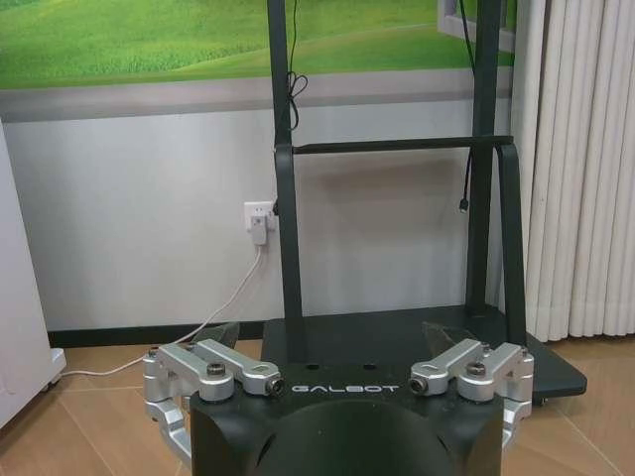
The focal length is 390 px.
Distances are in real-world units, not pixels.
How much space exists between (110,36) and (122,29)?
3.7 cm

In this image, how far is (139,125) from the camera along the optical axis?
1.06m

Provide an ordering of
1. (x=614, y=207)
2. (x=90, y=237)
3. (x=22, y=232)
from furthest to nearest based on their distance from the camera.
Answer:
(x=90, y=237) → (x=614, y=207) → (x=22, y=232)

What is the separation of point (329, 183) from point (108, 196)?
633mm

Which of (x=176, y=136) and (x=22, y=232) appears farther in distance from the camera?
(x=176, y=136)

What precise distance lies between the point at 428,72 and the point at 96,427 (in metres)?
1.20

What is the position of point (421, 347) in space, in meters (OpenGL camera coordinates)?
(0.268, -0.258, -0.953)

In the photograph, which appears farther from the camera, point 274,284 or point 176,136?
point 274,284

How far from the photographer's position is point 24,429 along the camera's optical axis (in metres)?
0.86

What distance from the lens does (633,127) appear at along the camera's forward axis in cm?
95.6

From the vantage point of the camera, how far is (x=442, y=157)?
1100 mm

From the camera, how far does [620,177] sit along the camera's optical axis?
98.5 cm

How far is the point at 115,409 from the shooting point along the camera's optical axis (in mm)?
910

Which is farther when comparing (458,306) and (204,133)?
(458,306)

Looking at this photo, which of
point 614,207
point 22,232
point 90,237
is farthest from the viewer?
point 90,237

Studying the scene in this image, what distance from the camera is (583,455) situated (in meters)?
0.73

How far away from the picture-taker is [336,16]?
3.306ft

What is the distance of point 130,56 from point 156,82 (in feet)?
0.30

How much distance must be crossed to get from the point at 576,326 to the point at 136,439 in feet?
3.79

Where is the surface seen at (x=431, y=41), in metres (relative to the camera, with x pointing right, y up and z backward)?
(0.318, 0.541, -1.030)

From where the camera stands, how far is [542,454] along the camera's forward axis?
28.74 inches

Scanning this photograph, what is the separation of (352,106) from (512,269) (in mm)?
586

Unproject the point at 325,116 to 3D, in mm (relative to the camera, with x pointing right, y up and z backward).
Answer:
(37, 349, -1070)
